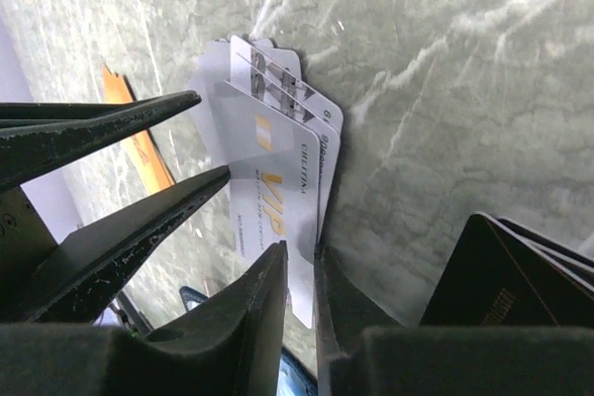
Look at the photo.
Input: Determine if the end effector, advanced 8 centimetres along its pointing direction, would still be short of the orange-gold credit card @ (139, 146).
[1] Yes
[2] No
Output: 1
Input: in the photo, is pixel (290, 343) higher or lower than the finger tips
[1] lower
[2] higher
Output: 1
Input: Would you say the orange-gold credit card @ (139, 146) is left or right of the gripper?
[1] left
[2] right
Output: 1
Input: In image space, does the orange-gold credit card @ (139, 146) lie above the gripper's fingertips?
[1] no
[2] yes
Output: 2
